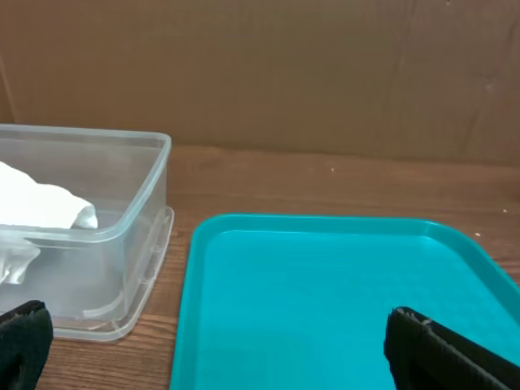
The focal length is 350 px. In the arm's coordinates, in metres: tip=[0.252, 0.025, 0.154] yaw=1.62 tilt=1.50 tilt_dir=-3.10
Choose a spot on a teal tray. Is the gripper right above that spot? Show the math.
Teal tray: at (299, 281)
Going straight down, the gripper lands: below the image
Error right in the image ≈ 0.082 m
Error up in the image ≈ 0.184 m
Image right, in the arm's axes = (cos(yaw), sin(yaw)) = (cos(1.62), sin(1.62)) = (-0.049, 0.999)
Image up, in the arm's axes = (-sin(yaw), cos(yaw)) = (-0.999, -0.049)
Move = error right × image right + error up × image up = 0.082 × (-0.049, 0.999) + 0.184 × (-0.999, -0.049) = (-0.188, 0.073) m
Target = tip + move = (0.252, 0.025) + (-0.188, 0.073) = (0.064, 0.098) m
Length of the move = √((-0.188)² + 0.073²) = 0.202 m
Lined up (within 0.02 m)? 0.202 ≥ 0.02, so no
